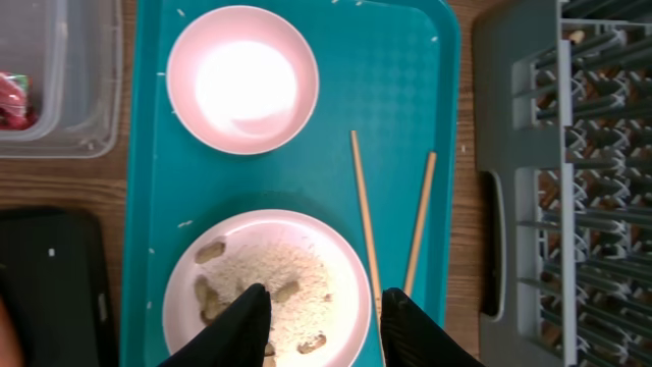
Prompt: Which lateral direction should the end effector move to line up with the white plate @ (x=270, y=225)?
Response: left

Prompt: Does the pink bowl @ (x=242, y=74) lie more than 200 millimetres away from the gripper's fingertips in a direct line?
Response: yes

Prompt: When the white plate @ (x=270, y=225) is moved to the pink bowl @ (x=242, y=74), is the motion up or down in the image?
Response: up

